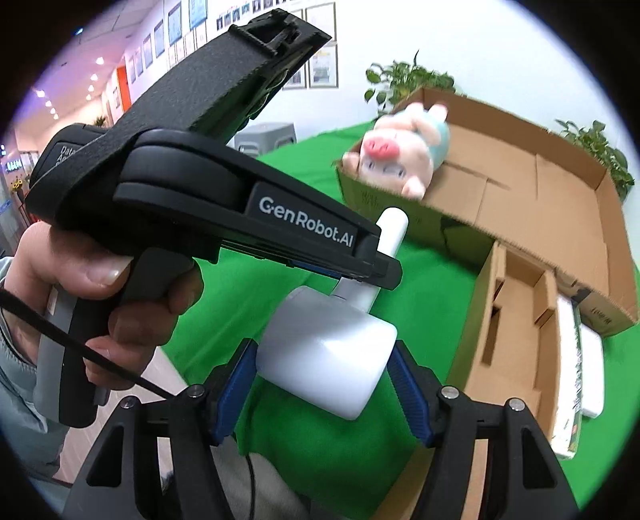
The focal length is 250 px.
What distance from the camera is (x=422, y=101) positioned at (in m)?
0.406

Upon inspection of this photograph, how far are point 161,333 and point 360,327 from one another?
87 mm

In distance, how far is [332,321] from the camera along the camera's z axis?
0.377ft

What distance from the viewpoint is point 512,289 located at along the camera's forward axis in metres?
0.200

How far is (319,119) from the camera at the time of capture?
145.8cm

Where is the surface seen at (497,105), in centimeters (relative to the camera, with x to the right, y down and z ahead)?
(86.2, -82.5, 72.9)

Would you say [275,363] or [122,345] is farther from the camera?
[275,363]

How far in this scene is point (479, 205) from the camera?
11.35 inches

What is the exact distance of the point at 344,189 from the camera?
1.014 ft

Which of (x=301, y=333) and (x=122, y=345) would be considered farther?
(x=301, y=333)

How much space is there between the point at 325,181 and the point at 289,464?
16.61 inches

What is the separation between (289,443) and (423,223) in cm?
26.3

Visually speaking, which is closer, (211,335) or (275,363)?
(275,363)

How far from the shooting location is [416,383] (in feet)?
0.268

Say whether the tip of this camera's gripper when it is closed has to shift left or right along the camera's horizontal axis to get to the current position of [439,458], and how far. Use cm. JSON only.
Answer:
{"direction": "right", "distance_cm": 3.1}

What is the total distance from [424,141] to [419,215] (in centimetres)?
11.7

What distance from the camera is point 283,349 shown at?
0.110 meters

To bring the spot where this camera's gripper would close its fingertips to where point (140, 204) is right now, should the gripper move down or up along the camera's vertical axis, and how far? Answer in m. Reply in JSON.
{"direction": "up", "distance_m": 0.050}

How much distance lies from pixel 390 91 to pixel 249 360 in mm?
1239

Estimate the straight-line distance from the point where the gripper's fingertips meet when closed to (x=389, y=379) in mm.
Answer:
88

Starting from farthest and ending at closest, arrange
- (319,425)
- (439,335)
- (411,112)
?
(411,112)
(439,335)
(319,425)

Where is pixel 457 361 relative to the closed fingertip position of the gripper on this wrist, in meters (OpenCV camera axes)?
(0.111, 0.033, 0.039)

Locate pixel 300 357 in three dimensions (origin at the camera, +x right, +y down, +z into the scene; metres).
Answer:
(-0.009, 0.037, 0.108)

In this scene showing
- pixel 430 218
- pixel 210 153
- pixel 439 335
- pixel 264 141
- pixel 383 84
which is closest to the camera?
pixel 210 153

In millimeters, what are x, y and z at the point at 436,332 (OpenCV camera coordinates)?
(108, 53, 205)

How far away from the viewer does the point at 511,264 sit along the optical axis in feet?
0.666

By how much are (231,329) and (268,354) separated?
0.420ft
